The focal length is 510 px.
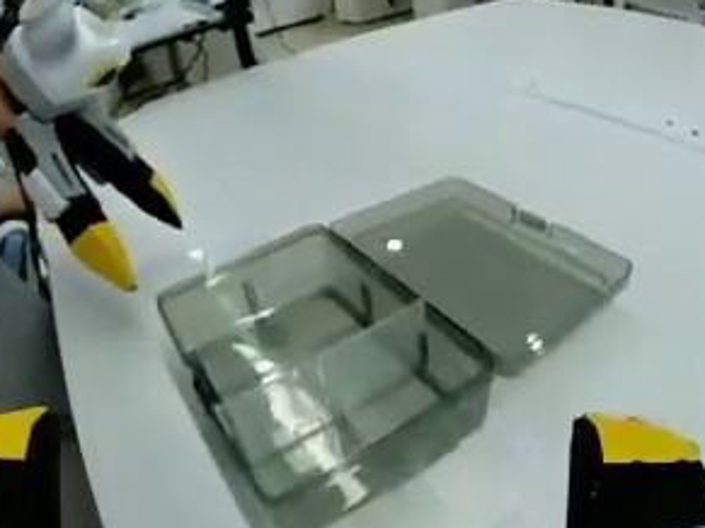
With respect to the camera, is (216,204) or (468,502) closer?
(468,502)

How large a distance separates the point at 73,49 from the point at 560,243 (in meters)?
0.324

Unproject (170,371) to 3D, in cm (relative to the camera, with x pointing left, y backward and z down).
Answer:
(11.0, -29.8, 6.9)

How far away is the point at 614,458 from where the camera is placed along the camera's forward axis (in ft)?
0.389

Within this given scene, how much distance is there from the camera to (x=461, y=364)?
9.41 inches

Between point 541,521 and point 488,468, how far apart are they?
0.125ft

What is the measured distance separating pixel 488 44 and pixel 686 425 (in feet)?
2.446

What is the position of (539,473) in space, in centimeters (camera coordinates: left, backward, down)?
(-8.6, -21.3, 9.9)

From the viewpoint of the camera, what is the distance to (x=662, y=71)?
0.597m

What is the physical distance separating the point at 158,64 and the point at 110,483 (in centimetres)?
337.0

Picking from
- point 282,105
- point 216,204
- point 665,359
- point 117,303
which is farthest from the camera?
point 282,105

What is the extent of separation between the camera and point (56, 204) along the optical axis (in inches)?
10.92

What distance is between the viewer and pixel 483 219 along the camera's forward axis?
34.2 cm

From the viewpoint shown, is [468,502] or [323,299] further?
[323,299]

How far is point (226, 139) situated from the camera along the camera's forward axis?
0.601m

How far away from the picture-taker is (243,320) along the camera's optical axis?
1.053 feet

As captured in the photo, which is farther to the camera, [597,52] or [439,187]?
[597,52]

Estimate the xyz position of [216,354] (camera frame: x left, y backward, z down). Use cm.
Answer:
(8.2, -30.4, 5.7)

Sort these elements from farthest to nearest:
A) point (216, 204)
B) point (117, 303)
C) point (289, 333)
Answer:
point (216, 204)
point (117, 303)
point (289, 333)

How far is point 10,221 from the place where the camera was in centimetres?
94.1

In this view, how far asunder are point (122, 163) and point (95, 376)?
0.161m

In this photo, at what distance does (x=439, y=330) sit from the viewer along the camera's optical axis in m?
0.247

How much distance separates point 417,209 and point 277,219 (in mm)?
130
